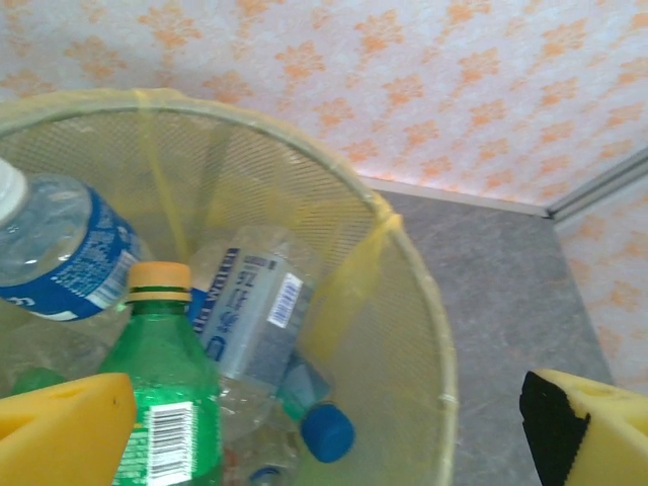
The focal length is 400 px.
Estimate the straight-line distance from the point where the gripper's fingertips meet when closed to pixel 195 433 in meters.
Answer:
0.106

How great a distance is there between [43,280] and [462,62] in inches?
19.38

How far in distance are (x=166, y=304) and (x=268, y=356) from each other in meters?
0.079

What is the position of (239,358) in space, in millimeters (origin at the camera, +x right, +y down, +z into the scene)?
(-46, 67, 232)

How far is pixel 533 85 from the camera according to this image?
1.739ft

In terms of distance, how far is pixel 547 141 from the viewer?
2.097 feet

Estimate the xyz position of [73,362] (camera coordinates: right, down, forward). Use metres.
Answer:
(-0.155, 0.075, 0.249)

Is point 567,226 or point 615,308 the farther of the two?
point 567,226

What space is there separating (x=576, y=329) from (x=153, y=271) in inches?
28.67

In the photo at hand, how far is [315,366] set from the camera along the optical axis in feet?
0.985

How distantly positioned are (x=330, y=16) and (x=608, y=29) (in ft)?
1.079

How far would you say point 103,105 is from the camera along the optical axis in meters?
0.197

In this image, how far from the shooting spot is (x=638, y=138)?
653 mm

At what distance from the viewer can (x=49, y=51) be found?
0.416 m

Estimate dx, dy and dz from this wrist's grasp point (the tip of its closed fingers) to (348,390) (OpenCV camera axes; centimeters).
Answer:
(2.0, 6.7, 18.3)

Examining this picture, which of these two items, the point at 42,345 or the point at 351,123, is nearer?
the point at 42,345

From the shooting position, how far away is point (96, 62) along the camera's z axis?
1.422 feet

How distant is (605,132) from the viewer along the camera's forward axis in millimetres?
632

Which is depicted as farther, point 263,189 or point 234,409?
point 263,189

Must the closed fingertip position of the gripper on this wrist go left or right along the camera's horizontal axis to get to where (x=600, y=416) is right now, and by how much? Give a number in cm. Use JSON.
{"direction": "right", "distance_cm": 4.7}

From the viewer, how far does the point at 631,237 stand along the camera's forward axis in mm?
713

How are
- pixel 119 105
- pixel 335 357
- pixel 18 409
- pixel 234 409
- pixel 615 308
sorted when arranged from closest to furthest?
pixel 18 409
pixel 119 105
pixel 234 409
pixel 335 357
pixel 615 308

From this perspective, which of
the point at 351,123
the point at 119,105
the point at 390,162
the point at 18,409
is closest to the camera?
the point at 18,409

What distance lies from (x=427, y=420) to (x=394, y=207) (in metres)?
0.473

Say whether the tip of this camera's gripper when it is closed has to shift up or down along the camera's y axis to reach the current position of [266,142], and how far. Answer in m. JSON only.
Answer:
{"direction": "up", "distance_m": 0.095}

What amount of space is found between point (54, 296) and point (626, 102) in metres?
0.729

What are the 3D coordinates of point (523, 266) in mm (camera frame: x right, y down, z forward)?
(361, 40, 697)
